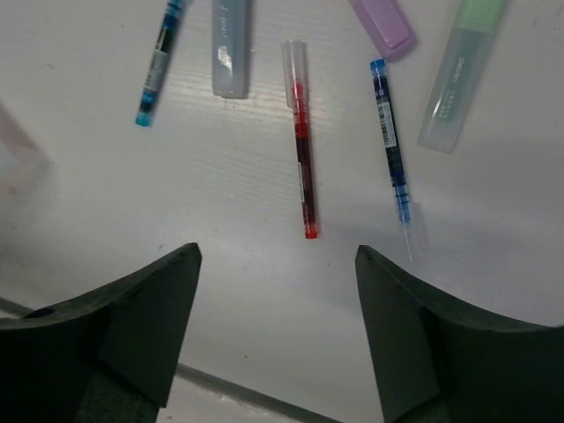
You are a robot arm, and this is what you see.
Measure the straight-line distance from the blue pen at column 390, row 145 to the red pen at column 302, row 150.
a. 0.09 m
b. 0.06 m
b.
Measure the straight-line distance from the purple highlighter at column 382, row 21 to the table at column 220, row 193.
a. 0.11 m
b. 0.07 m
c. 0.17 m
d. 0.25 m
c.
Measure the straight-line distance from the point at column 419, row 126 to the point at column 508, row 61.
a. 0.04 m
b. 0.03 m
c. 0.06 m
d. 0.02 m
c.
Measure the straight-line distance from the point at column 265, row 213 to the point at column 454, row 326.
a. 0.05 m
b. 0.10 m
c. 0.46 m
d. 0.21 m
d.
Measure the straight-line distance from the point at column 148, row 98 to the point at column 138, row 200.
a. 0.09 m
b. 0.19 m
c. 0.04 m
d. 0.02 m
a.
